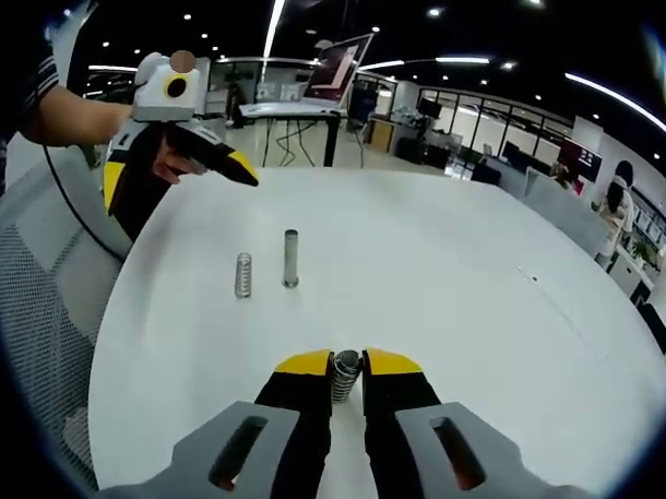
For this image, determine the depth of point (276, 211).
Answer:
35.1 cm
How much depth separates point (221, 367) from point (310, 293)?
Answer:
7.8 cm
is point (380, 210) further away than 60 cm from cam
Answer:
Nope
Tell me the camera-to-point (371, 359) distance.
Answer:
9.1 cm
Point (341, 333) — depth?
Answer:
18.5 cm
